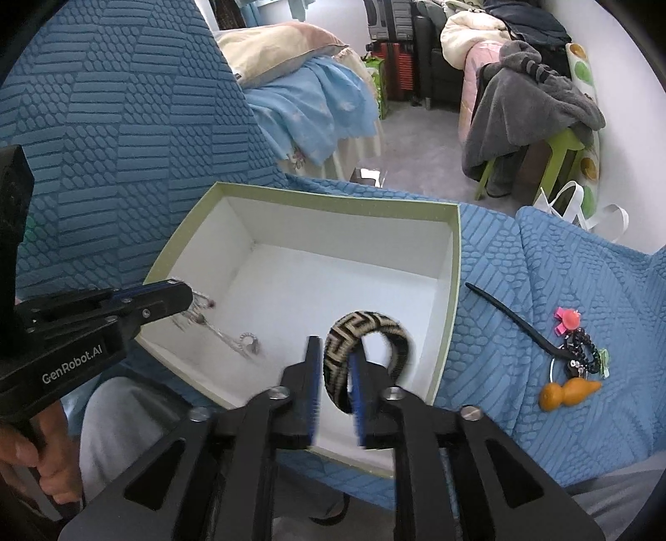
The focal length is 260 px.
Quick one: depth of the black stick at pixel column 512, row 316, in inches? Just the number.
8.3
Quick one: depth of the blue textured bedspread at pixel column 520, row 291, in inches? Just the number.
8.7
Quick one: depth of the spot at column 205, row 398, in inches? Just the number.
9.0
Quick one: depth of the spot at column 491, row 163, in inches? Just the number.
26.0
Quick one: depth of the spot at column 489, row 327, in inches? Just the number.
8.5
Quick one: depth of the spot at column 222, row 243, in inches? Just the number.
10.8
